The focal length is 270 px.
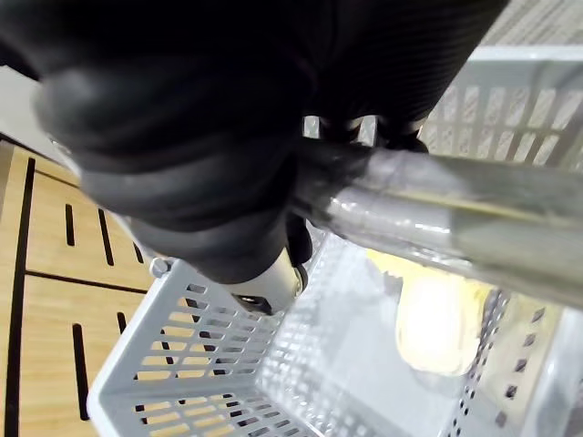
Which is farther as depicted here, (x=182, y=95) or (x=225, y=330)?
(x=225, y=330)

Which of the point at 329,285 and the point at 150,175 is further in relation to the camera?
the point at 329,285

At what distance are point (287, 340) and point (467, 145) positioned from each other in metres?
0.30

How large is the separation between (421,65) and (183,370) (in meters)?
0.34

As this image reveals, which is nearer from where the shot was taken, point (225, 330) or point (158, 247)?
point (158, 247)

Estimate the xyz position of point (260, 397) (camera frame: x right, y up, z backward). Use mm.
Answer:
(-29, -212, -347)

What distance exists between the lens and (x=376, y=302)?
0.33 meters

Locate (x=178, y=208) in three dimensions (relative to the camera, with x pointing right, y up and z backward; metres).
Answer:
(-0.021, 0.004, -0.056)

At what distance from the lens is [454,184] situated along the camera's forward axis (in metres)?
0.06

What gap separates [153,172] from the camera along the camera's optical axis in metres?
0.05

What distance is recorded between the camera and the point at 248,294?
0.09m

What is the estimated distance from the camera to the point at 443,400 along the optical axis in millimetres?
265

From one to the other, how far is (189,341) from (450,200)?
0.29 metres

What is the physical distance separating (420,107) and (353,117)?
0.02 meters

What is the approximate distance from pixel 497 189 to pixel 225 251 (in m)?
0.06

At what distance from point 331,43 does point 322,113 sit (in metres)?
0.03

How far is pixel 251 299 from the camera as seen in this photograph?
93 mm

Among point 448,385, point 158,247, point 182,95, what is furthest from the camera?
point 448,385

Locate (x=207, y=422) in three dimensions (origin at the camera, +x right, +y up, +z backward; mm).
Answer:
(-73, -185, -262)

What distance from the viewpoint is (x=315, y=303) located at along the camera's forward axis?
1.194ft

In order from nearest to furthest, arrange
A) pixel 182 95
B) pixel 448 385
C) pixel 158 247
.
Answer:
1. pixel 182 95
2. pixel 158 247
3. pixel 448 385

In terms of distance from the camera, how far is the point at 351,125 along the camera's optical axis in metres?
0.09

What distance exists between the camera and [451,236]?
2.39 inches
